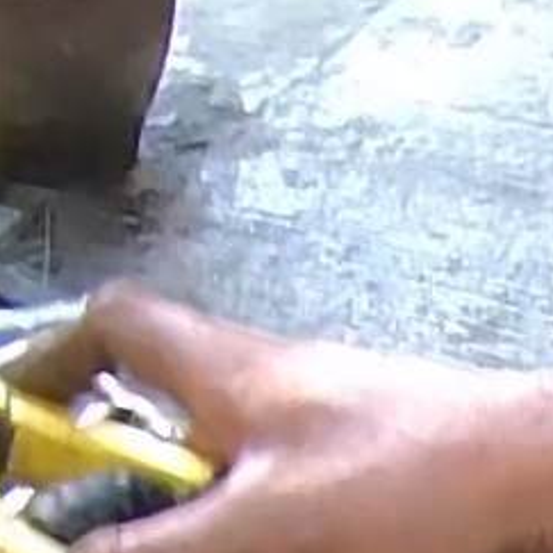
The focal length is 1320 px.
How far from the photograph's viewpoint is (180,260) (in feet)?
4.634

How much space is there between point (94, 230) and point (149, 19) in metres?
0.227

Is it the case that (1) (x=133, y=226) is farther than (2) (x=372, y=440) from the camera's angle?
Yes

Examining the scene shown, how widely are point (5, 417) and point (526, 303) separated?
1011mm

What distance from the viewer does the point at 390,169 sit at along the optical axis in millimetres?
1538

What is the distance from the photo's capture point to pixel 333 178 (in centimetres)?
151.4

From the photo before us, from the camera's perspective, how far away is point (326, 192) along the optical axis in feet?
4.886

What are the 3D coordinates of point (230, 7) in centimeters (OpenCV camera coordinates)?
(-6.8, -39.6, 200.4)

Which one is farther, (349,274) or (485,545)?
(349,274)

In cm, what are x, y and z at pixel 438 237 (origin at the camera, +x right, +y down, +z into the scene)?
(17.1, -4.0, 140.6)

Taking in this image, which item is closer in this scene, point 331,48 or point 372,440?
point 372,440

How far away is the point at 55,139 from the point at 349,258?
37.5 cm

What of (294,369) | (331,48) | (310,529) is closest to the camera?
(310,529)

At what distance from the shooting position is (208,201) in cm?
148.6

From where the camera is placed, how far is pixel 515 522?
0.924ft

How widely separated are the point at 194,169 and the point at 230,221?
13.0 cm

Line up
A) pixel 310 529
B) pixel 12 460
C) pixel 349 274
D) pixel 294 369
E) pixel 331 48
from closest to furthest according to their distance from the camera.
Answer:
1. pixel 310 529
2. pixel 294 369
3. pixel 12 460
4. pixel 349 274
5. pixel 331 48

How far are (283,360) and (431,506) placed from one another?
0.190 feet

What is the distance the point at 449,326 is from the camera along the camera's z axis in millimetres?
1276

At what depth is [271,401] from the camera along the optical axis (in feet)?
1.003

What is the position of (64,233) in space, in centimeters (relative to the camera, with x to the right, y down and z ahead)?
(-22.6, -4.5, 141.6)

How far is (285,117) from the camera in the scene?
5.529 feet

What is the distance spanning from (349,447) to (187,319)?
0.243 feet
